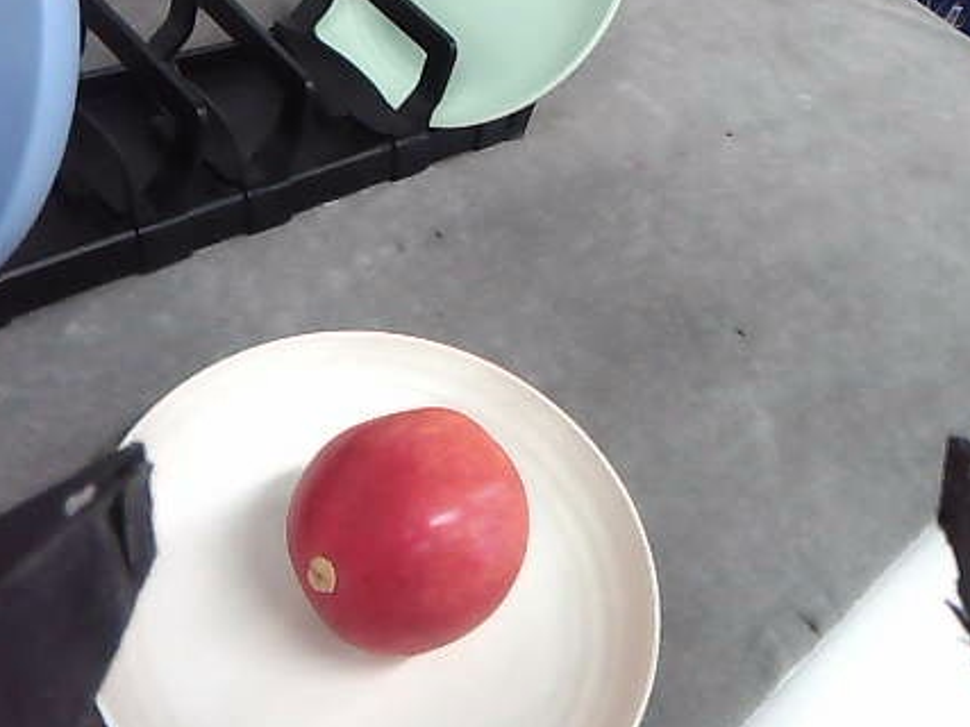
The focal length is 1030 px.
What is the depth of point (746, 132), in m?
0.701
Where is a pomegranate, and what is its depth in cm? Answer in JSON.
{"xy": [410, 528], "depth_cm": 31.5}
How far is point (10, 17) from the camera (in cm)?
35.9
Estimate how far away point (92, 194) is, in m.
0.453
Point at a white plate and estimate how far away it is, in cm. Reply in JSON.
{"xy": [578, 523], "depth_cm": 41.6}
